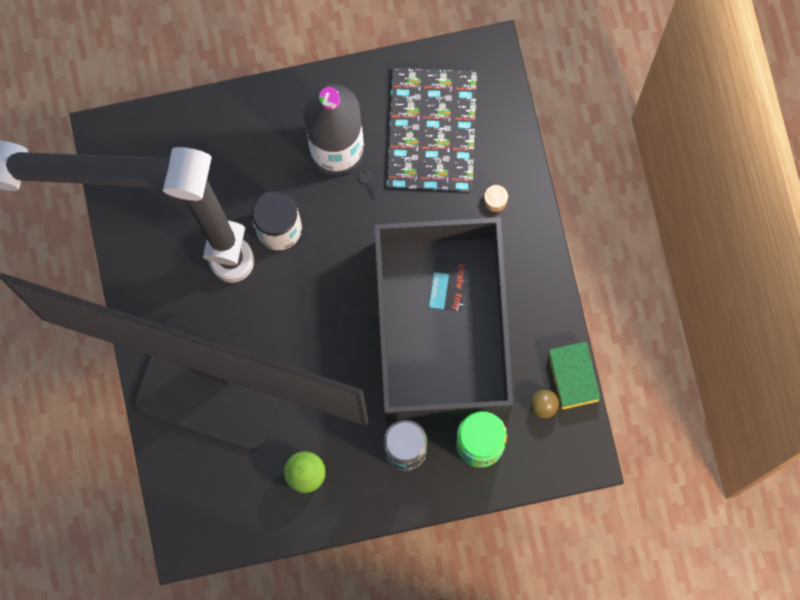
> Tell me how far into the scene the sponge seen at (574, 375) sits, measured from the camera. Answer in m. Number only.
3.23
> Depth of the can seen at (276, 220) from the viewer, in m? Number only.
3.20
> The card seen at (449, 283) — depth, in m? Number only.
3.29
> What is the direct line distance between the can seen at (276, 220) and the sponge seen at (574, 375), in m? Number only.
0.54
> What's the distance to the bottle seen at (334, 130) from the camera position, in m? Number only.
3.08
